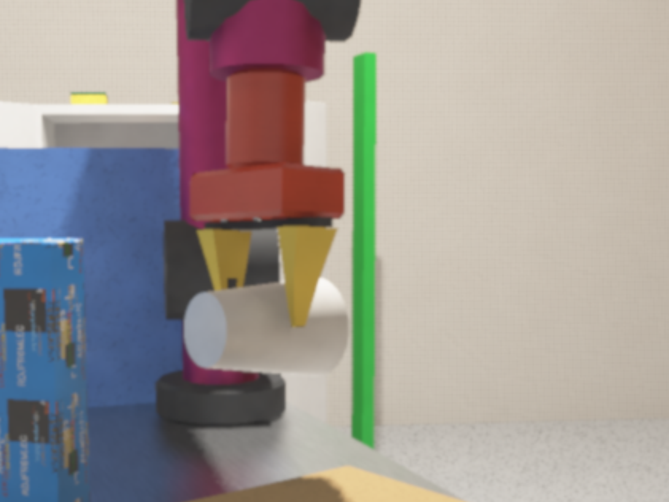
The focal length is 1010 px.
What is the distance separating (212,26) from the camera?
0.626 meters

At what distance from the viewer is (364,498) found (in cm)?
55.3

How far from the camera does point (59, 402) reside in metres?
0.526

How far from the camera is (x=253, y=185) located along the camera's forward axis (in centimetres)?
61.5

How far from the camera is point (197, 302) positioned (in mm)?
622

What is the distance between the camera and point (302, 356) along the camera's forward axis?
0.636 meters

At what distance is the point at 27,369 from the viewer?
523mm

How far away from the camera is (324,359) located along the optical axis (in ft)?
2.125
